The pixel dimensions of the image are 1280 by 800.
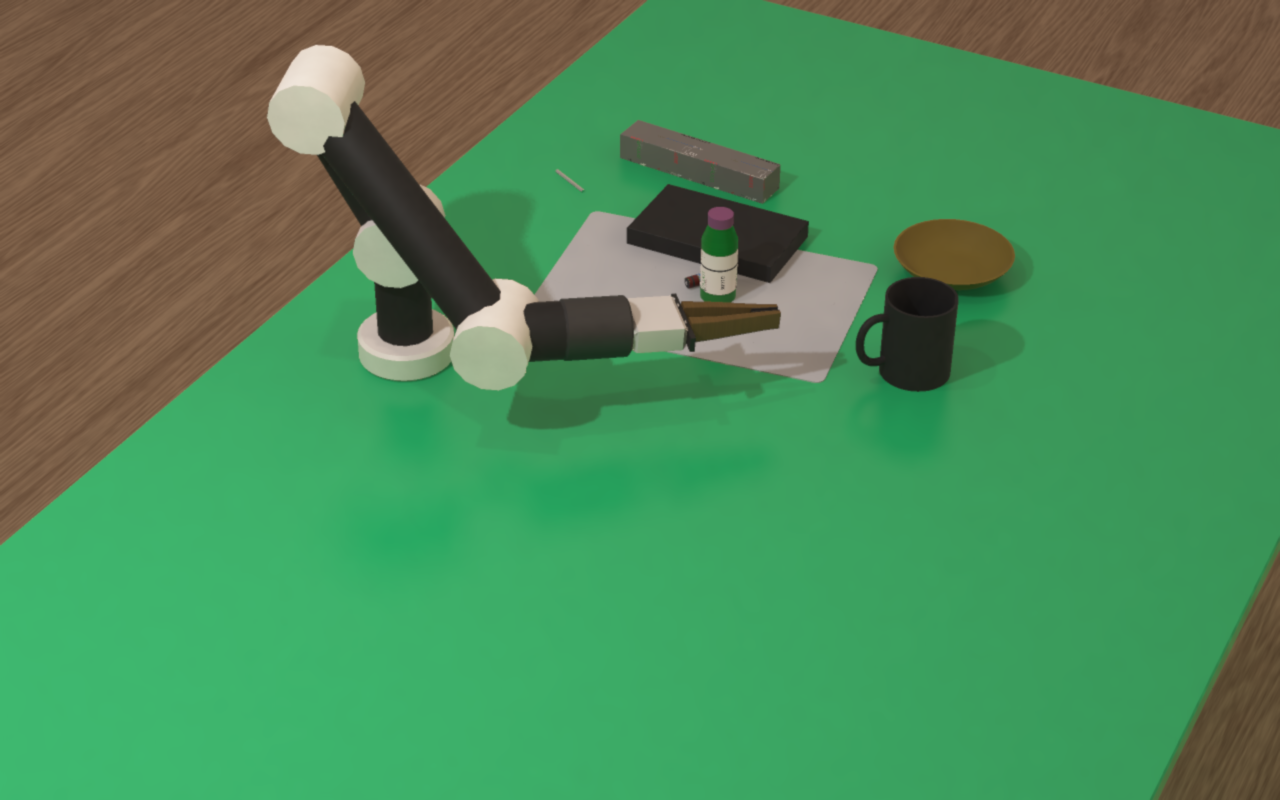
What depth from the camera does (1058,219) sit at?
114.46 inches

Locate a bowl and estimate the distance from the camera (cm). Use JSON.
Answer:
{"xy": [954, 252], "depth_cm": 283.6}

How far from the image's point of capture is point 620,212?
291.0 cm

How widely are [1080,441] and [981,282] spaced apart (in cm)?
28.2

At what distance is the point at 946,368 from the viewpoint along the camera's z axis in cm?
260.8

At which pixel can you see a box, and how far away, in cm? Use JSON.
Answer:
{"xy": [687, 224], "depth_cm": 284.0}

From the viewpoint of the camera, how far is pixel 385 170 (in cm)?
244.3

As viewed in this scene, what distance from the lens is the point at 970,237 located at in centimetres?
283.9

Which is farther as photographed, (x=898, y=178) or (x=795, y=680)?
(x=898, y=178)

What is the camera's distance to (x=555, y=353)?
2473 mm

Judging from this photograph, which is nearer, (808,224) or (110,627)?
(110,627)

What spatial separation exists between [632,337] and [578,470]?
155mm

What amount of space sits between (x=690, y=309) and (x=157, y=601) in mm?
657

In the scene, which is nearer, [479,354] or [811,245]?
[479,354]

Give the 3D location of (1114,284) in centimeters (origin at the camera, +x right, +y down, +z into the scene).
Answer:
(57.6, -14.0, 278.9)

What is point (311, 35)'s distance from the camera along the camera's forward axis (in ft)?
16.191

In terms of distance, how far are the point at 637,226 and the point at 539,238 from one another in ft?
0.410

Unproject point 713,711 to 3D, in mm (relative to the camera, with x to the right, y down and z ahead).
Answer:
(70, 297, 2192)

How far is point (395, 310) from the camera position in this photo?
2.581 meters
